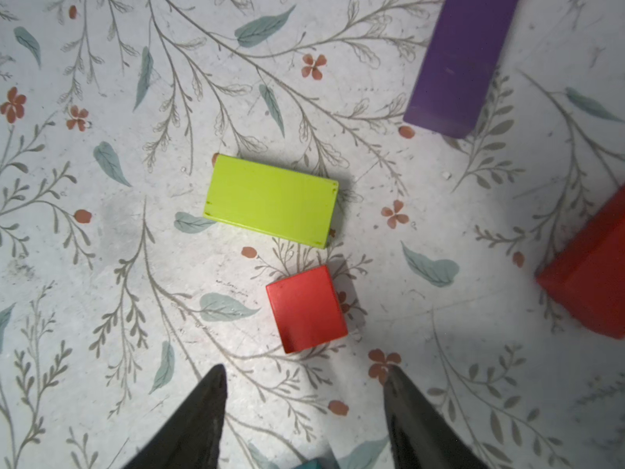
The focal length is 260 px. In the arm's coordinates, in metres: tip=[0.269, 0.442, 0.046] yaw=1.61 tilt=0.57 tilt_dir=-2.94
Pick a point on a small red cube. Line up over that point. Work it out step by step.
Small red cube: at (307, 309)
Going straight down, the gripper lands at: (315, 348)
Gap right in the image ≈ -0.002 m
Gap up in the image ≈ 0.020 m
Image right, in the arm's axes = (cos(yaw), sin(yaw)) = (cos(1.61), sin(1.61)) = (-0.039, 0.999)
Image up, in the arm's axes = (-sin(yaw), cos(yaw)) = (-0.999, -0.039)
Move = gap right × image right + gap up × image up = -0.002 × (-0.039, 0.999) + 0.020 × (-0.999, -0.039) = (-0.020, -0.003) m
Target = tip + move = (0.269, 0.442) + (-0.020, -0.003) = (0.249, 0.439) m
Length of the move = √((-0.020)² + (-0.003)²) = 0.02022 m
Lined up already (within 0.02 m)? 0.02022 ≥ 0.02, so no
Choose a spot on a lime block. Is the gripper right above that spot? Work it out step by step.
Lime block: at (270, 200)
Going straight down, the gripper lands at: (315, 348)
Gap right in the image ≈ -0.020 m
Gap up in the image ≈ 0.066 m
Image right, in the arm's axes = (cos(yaw), sin(yaw)) = (cos(1.61), sin(1.61)) = (-0.039, 0.999)
Image up, in the arm's axes = (-sin(yaw), cos(yaw)) = (-0.999, -0.039)
Move = gap right × image right + gap up × image up = -0.020 × (-0.039, 0.999) + 0.066 × (-0.999, -0.039) = (-0.065, -0.023) m
Target = tip + move = (0.269, 0.442) + (-0.065, -0.023) = (0.204, 0.419) m
Length of the move = √((-0.065)² + (-0.023)²) = 0.069 m
Lined up (within 0.02 m)? 0.069 ≥ 0.02, so no
